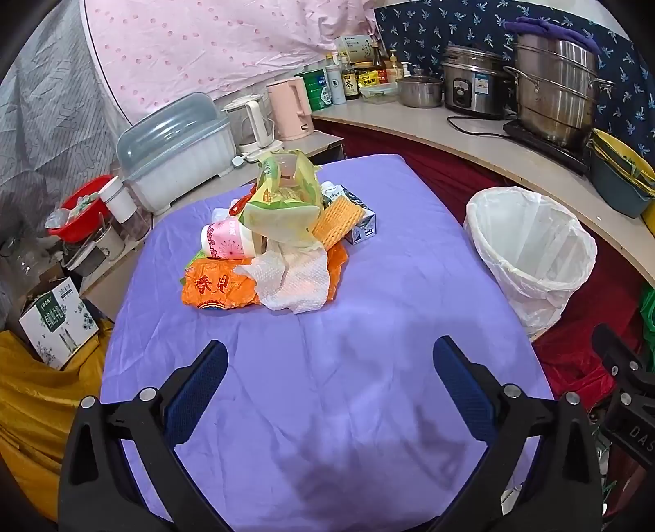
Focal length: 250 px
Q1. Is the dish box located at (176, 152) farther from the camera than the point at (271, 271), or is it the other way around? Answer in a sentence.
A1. My answer is the dish box located at (176, 152).

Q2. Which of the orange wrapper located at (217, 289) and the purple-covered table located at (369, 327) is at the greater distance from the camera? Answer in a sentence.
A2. The orange wrapper, it's more distant.

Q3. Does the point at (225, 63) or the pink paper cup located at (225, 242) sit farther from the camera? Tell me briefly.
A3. Probably the point at (225, 63).

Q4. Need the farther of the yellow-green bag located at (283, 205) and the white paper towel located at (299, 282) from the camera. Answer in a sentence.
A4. The white paper towel is further.

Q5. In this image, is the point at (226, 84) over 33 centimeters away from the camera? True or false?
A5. true

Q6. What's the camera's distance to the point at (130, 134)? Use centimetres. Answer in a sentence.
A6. I'd estimate 52.9 centimeters.

